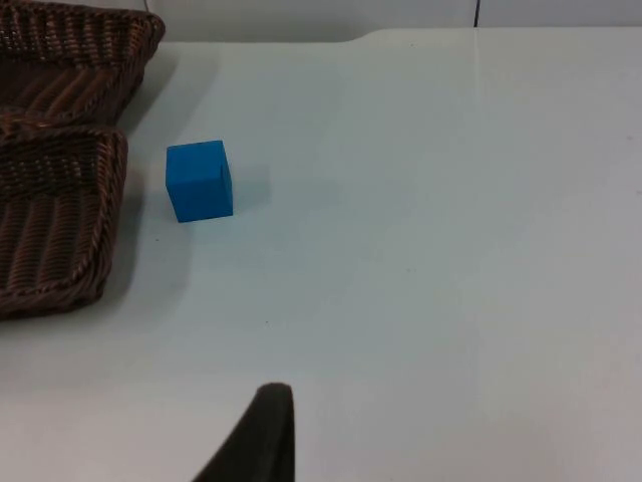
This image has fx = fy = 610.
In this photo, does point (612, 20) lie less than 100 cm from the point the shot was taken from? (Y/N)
Y
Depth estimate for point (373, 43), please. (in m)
around 0.730 m
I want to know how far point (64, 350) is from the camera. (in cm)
around 47.6 cm
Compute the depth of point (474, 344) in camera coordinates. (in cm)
around 45.4 cm
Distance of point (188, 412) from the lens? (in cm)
around 43.5 cm
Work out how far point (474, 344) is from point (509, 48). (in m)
around 0.405 m
